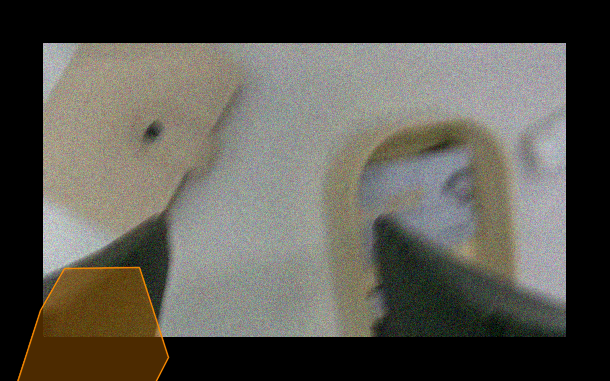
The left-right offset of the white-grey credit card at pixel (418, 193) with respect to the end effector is 0.086 m right.
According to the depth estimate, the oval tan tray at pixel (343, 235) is 0.254 m from the camera.
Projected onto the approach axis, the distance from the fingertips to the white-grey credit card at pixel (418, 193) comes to 0.082 m.
